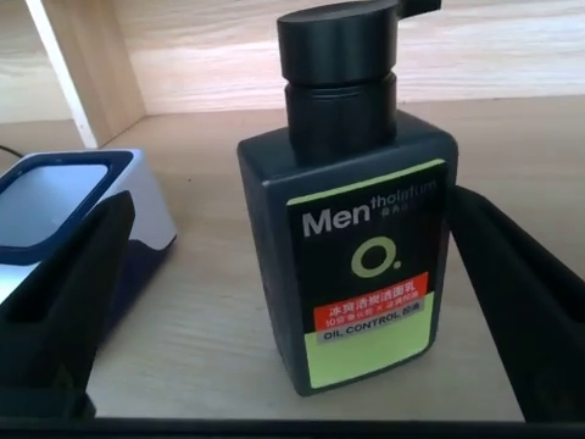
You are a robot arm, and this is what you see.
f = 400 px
Out of the point at 122,79 and the point at 184,249, which is closer in?
Answer:
The point at 184,249.
From the camera's point of view, which is nearer: the black pump bottle at 355,232 or the point at 118,110?
Answer:
The black pump bottle at 355,232.
How much deeper does the point at 472,162 sit in the image than the point at 556,228?
Answer:
Roughly 2.7 inches.
